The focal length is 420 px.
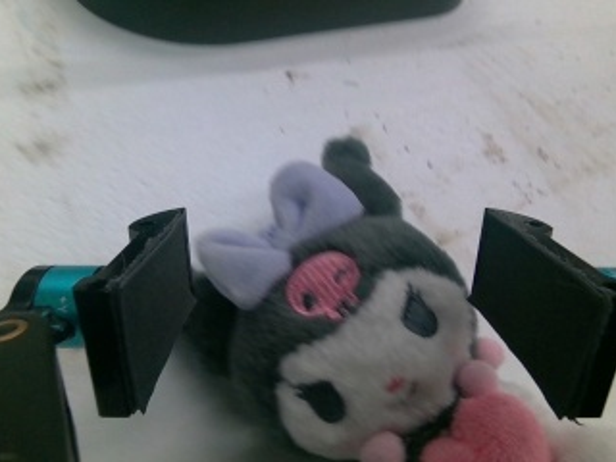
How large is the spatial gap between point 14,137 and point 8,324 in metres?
0.138

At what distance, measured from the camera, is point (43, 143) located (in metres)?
0.169

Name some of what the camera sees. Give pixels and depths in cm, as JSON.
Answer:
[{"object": "small plush toy", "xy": [351, 355], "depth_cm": 9.5}]

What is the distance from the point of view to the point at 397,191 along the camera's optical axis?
7.72 inches

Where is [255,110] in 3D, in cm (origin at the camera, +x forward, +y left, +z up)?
(20.6, 2.6, 5.9)

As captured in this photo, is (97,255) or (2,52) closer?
(97,255)

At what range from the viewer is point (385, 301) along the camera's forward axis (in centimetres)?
9.9

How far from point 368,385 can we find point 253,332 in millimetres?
29

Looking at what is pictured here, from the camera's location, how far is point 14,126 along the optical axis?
0.171 metres

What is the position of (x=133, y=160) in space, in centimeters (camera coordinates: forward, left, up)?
(17.4, 7.4, 3.0)

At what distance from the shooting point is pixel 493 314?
100 millimetres

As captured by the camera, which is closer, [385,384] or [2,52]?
[385,384]

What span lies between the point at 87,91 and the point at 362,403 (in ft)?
0.596

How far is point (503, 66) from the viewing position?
0.917ft

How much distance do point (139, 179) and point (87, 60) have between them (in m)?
0.081

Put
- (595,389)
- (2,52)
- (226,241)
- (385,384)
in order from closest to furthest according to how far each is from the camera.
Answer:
(595,389)
(385,384)
(226,241)
(2,52)

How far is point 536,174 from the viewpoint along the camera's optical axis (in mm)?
225

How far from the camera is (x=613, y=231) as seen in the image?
212mm
